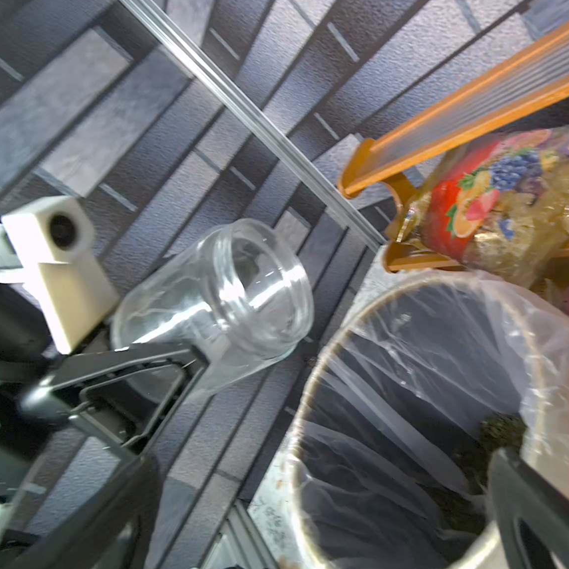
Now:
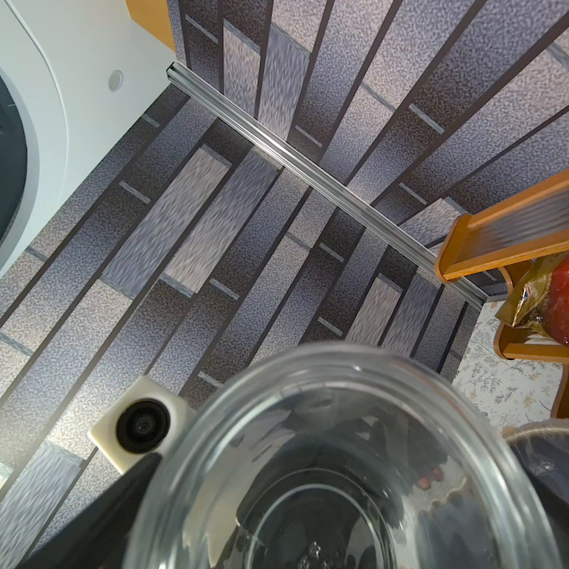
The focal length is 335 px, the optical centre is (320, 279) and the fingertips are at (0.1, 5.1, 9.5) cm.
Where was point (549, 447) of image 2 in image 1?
[409, 301]
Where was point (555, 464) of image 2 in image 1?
[412, 316]
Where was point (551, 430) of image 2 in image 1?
[412, 284]
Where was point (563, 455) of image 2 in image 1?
[418, 307]
